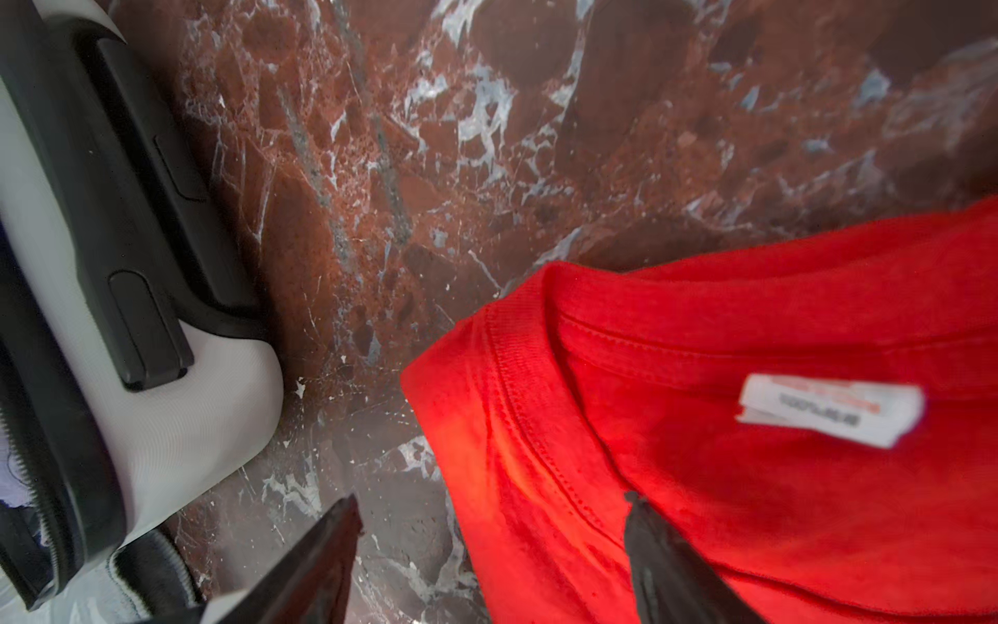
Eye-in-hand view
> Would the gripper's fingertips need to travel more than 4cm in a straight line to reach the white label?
Yep
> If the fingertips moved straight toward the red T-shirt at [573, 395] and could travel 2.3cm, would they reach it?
Nope
